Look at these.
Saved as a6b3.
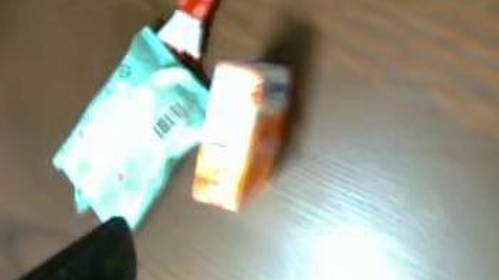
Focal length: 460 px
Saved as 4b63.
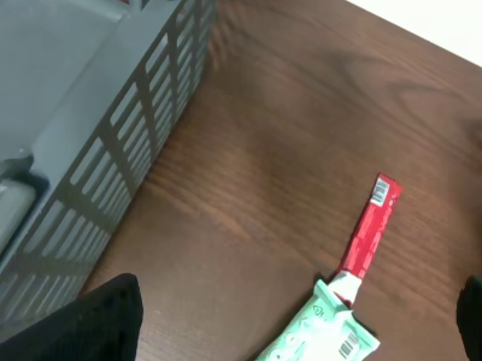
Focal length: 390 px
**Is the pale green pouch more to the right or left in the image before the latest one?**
left

